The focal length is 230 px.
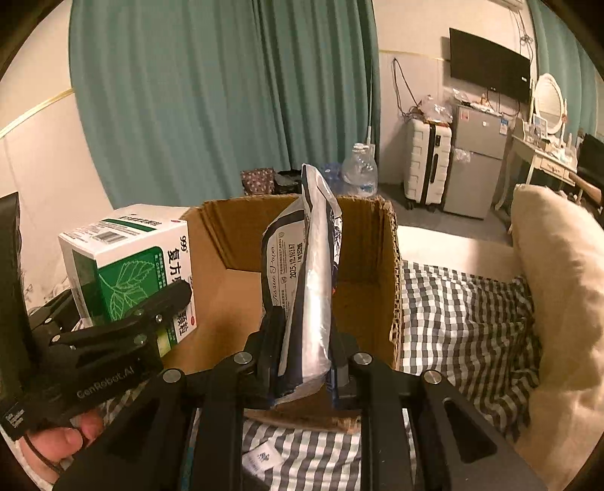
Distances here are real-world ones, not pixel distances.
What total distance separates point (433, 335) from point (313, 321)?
258 mm

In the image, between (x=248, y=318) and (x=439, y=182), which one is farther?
(x=439, y=182)

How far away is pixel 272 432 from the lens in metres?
0.212

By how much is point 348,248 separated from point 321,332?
0.744 ft

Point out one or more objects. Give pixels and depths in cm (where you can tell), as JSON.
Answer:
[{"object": "cream pillow", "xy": [558, 287]}, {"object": "open cardboard box", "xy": [362, 272], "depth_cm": 30.8}, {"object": "grey checked cloth", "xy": [464, 321], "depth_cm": 25.4}]

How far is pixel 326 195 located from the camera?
0.122 metres

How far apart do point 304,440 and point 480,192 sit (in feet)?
5.676

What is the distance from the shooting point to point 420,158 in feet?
4.320

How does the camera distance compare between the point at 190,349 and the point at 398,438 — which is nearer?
the point at 398,438

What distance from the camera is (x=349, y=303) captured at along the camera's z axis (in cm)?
30.6

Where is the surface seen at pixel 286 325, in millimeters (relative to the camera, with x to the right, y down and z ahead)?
(-4, 29, 102)

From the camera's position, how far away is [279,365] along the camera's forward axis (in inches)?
3.27

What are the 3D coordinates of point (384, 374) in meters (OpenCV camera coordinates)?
(0.029, 0.037, 0.066)

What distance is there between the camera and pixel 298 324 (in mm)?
84

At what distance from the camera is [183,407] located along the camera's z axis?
0.058 m

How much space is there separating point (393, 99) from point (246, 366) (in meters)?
1.995

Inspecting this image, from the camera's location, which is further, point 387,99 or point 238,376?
point 387,99

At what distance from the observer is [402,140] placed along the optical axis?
1.586m
